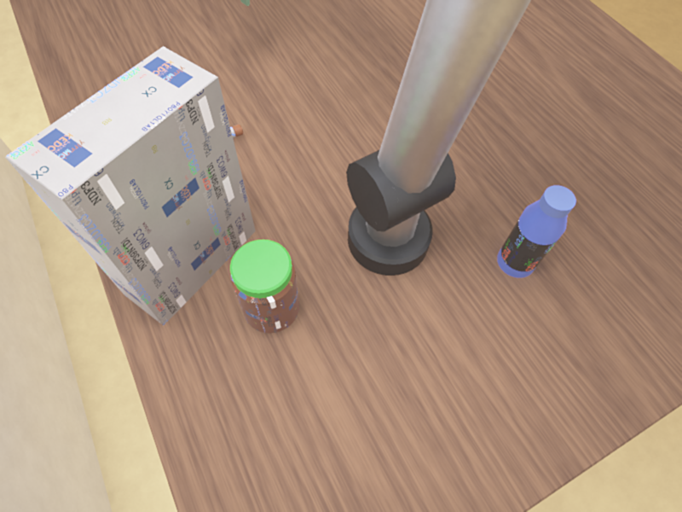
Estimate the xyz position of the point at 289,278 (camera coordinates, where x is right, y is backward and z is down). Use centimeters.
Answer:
(-4.8, -44.9, 2.1)

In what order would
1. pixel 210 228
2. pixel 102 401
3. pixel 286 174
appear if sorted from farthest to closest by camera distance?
pixel 102 401 → pixel 286 174 → pixel 210 228

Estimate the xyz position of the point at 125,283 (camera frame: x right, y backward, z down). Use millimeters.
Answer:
(-203, -451, 26)

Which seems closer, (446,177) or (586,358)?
(446,177)

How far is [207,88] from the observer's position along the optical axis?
15.06 inches

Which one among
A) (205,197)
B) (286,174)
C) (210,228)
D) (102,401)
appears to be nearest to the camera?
(205,197)

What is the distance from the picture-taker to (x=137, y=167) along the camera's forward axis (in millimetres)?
365

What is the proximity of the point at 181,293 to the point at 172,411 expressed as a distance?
0.398 feet

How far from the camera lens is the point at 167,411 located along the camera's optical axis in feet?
1.565

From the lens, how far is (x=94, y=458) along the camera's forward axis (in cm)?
117.3

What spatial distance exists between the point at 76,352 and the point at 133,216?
3.721 ft

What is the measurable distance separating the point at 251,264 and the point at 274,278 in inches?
1.06

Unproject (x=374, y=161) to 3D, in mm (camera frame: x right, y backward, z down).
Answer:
(31, -447, -88)

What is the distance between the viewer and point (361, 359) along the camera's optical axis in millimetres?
508

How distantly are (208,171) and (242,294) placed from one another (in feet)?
0.387

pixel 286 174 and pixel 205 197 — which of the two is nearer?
pixel 205 197

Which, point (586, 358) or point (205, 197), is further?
point (586, 358)

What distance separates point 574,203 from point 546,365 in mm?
174

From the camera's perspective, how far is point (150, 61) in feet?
1.287

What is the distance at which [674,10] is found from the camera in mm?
2176

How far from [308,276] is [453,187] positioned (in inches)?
7.62

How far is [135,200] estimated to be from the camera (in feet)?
1.253

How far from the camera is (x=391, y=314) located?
0.534m
